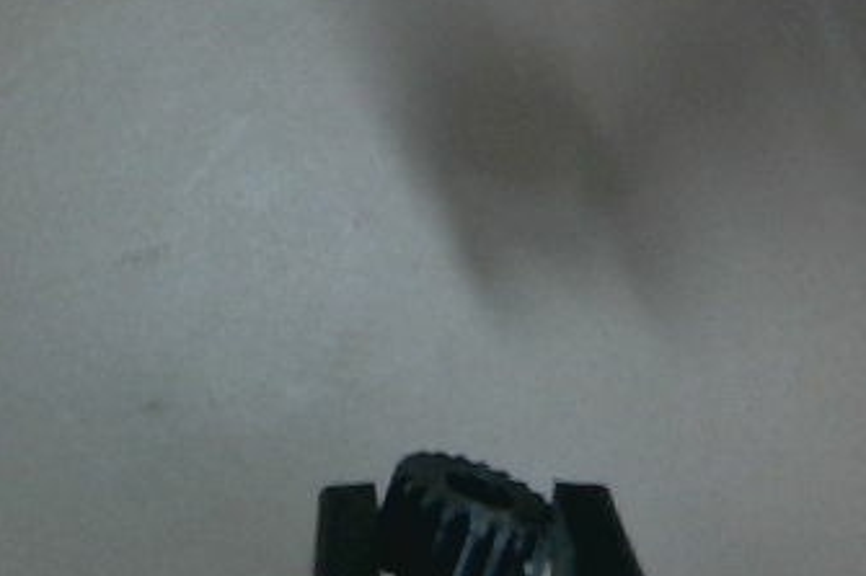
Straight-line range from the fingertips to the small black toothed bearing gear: 16 mm.
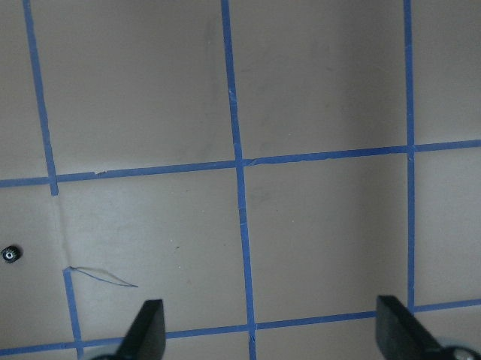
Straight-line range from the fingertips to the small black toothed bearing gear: 444 mm.
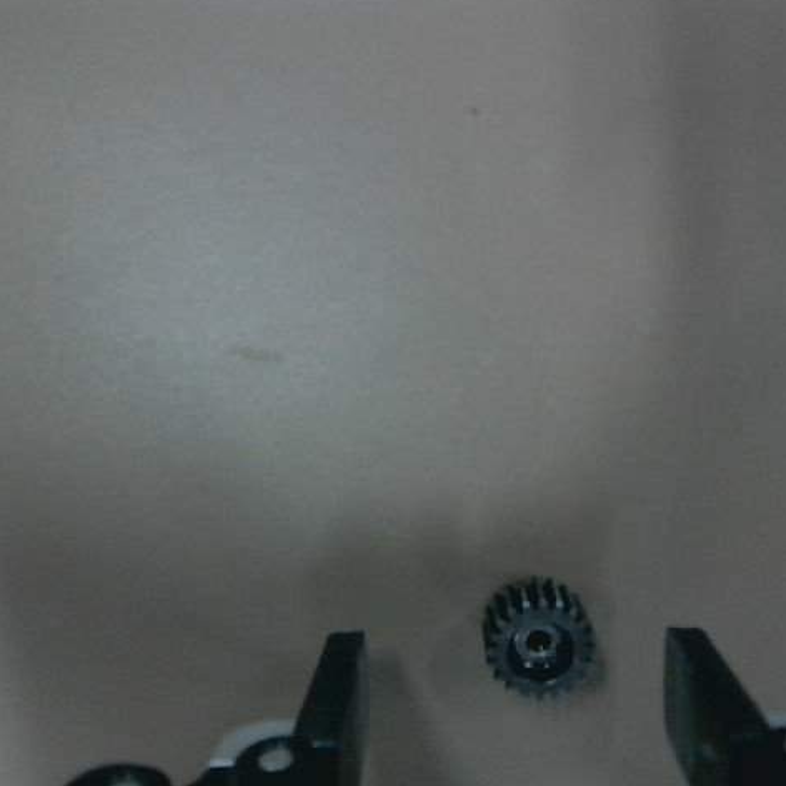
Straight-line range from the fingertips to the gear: 12 mm.
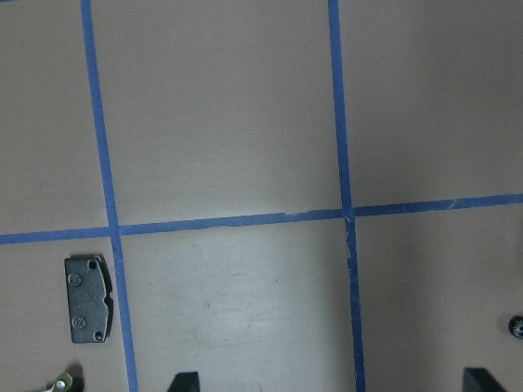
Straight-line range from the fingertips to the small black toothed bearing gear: 359 mm.
